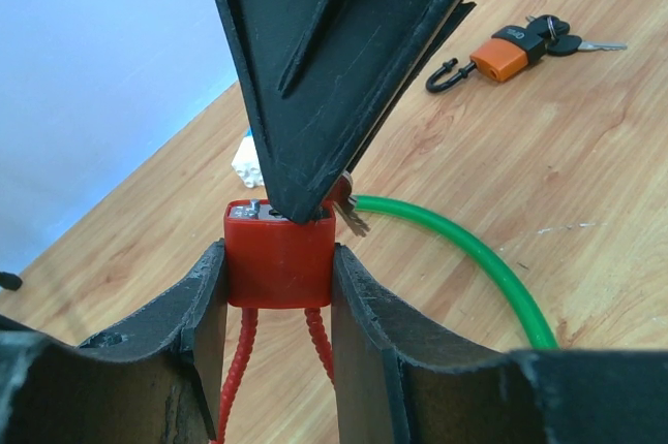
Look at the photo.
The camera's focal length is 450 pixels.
the small red lock distance to camera (metres) ... 0.131
the small red lock width (metres) ... 0.032
